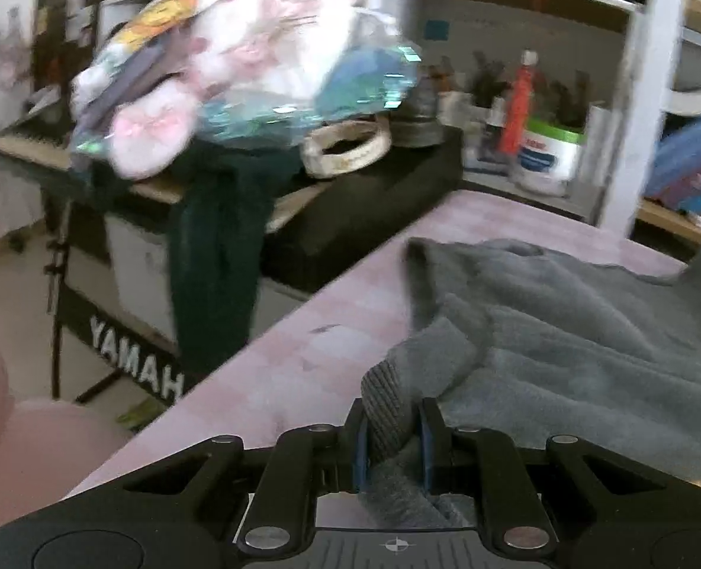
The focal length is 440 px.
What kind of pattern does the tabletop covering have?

It has a pale pink and white checked pattern.

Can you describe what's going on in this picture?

A black two-fingered gripper is holding part of a grey knitted garment on a table, with a cluttered stand and shelves of supplies in the background.

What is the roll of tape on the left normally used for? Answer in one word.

Sticking

In the actual world, the point seen at 292,361 is how far from the cluttered Yamaha keyboard stand seen at 138,361 (inches)?

28.1 in

